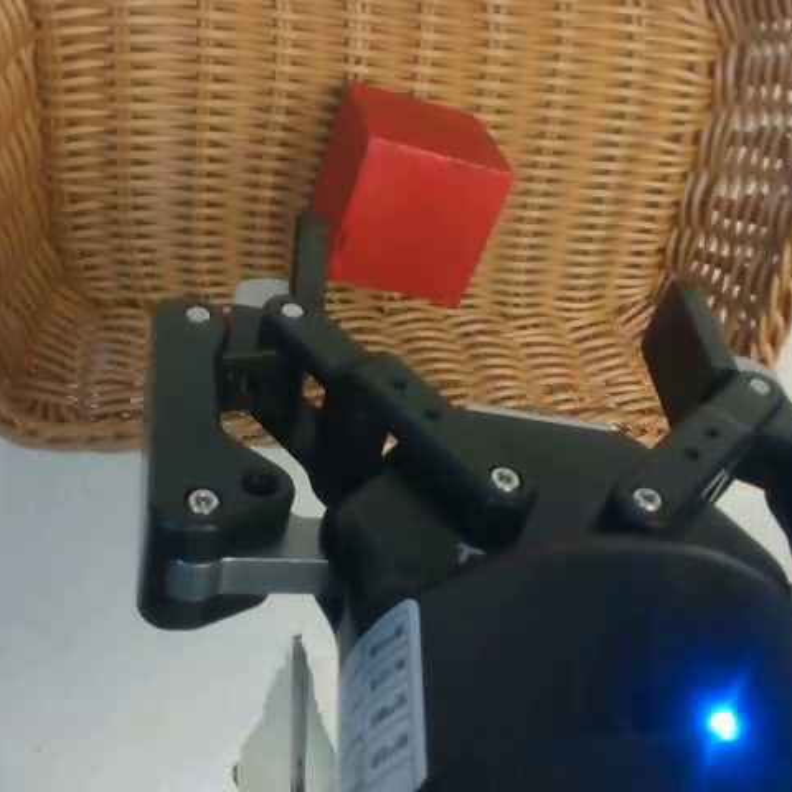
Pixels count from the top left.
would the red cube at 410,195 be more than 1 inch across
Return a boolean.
True
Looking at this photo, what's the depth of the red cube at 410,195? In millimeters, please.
Close to 316 millimeters.
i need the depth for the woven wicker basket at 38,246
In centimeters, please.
It's about 35.2 centimeters away.
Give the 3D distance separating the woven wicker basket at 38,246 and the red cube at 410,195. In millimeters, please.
It comes to 133 millimeters.
